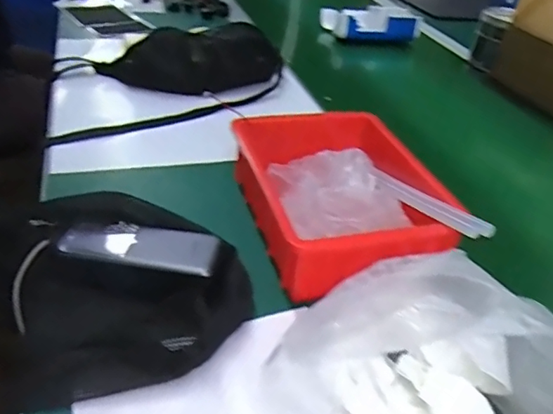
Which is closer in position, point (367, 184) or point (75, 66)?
point (367, 184)

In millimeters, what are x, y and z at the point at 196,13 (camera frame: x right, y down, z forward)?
(-168, -408, 1149)

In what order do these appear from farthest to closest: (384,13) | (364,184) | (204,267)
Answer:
1. (384,13)
2. (364,184)
3. (204,267)

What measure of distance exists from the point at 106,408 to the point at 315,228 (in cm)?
23.0

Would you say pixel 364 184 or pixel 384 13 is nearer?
pixel 364 184

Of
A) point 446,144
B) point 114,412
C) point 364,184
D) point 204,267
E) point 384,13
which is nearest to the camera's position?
point 114,412

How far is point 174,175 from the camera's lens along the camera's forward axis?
66.8 centimetres

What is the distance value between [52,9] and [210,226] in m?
0.761

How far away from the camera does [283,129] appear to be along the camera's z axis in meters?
0.596

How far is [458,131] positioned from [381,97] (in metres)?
0.183

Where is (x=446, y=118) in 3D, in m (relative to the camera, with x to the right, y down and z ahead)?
(0.314, -0.163, 0.995)

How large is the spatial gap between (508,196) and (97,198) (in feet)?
2.596

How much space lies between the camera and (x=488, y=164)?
40.20 inches

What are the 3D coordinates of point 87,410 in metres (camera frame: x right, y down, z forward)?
(-0.129, 0.139, 0.374)

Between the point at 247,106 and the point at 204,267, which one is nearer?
the point at 204,267

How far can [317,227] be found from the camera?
0.500 m

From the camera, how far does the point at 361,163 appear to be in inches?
19.76

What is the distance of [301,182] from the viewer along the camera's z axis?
1.652 ft

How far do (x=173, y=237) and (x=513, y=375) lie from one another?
281 mm

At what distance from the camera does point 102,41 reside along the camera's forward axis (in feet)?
3.460

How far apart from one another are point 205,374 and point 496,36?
2.967ft

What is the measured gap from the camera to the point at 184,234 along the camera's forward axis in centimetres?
45.9

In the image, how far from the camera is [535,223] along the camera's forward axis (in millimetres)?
1030
